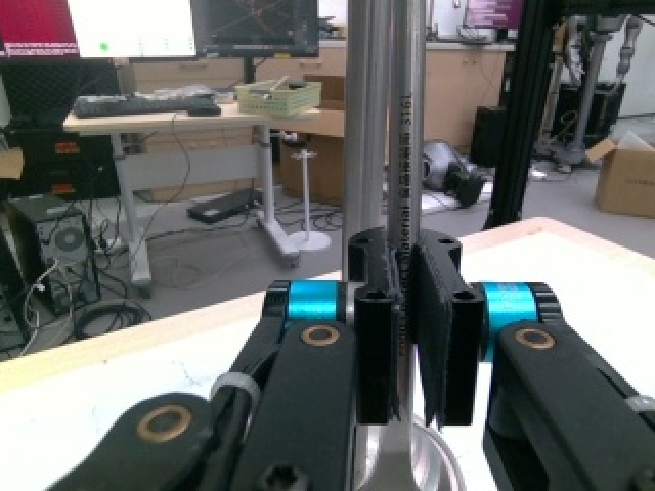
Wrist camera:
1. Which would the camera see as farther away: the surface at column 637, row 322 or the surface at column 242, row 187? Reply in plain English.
Of the pair the surface at column 637, row 322 and the surface at column 242, row 187, the one farther out is the surface at column 242, row 187.
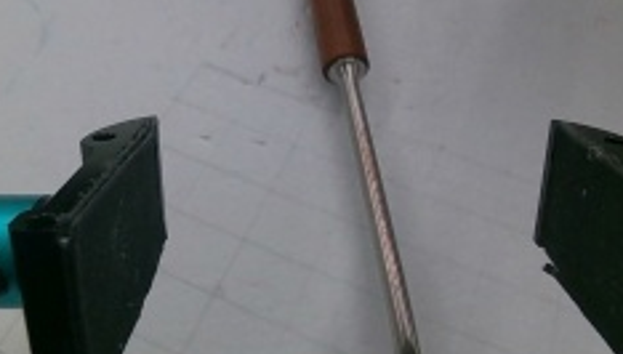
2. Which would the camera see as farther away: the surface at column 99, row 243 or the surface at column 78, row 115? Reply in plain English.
Of the pair the surface at column 99, row 243 and the surface at column 78, row 115, the one farther out is the surface at column 78, row 115.
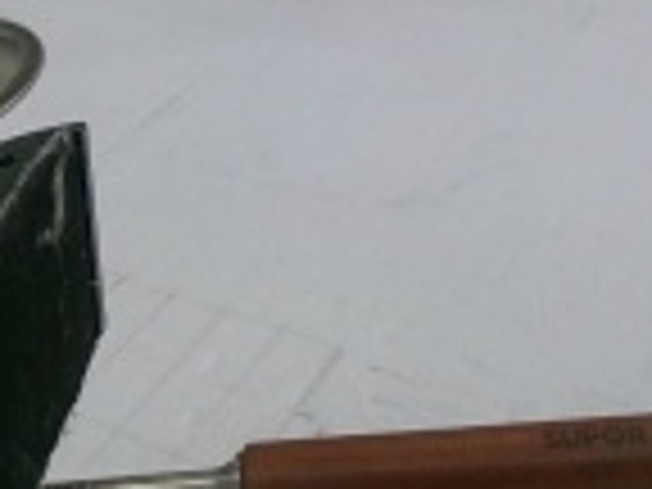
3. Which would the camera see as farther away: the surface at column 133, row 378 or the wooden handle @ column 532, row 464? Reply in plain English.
Of the pair the surface at column 133, row 378 and the wooden handle @ column 532, row 464, the one farther out is the surface at column 133, row 378.
